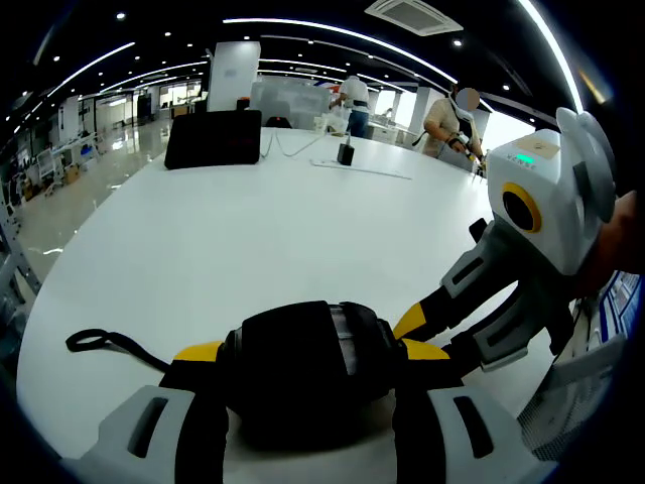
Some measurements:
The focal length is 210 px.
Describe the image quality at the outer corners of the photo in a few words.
Dark, with fisheye distortion
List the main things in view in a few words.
White table, grippers, black strapped object, dark screen, people, ceiling lights
Which is further into the scene, the surface at [373, 210] or the point at pixel [303, 387]?
The surface at [373, 210]
Estimate the true distance between the point at pixel [303, 387] and the surface at [337, 198]. Give it in mm. A rough figure will do. Spell it out.
Three hundred forty millimetres
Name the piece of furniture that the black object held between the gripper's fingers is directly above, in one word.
Table
Estimate, in the real 3D scene, the distance from the surface at [379, 255] to the surface at [355, 110]. Give it in mm. A rough figure will do. Spell it out.
Two thousand eight hundred fifty-four millimetres
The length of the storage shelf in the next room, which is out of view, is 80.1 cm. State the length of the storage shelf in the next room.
The storage shelf in the next room is 80.1 cm long.
